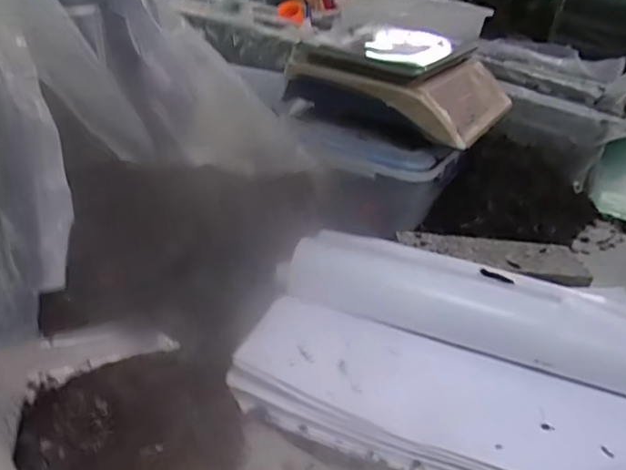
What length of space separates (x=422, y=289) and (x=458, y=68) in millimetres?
494

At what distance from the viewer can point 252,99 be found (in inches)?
33.78

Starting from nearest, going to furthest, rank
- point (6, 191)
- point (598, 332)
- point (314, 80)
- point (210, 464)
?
point (6, 191)
point (210, 464)
point (598, 332)
point (314, 80)

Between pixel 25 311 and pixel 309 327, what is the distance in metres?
0.34

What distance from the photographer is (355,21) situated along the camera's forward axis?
1.66 metres

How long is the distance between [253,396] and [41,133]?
1.108ft

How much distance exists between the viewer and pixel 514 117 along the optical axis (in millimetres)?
1183

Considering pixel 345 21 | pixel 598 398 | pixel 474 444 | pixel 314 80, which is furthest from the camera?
pixel 345 21

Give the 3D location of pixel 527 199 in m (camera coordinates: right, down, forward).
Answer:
(0.384, -0.064, 0.999)

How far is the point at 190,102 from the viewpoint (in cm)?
78.1

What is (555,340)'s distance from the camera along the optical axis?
0.70m

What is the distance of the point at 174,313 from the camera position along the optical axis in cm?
70.0

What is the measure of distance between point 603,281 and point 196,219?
0.74 m

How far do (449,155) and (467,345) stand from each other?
0.36 metres

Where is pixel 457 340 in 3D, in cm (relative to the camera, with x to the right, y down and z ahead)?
(18.0, 13.1, 69.3)

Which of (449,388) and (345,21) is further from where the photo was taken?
(345,21)

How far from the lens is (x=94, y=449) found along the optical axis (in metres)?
0.50

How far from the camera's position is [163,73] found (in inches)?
28.69

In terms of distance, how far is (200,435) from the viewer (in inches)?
21.07

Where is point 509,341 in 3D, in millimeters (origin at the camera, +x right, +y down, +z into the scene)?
(243, 131, 691)

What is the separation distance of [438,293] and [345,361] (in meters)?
0.17

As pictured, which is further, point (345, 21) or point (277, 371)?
point (345, 21)

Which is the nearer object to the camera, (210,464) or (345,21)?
(210,464)
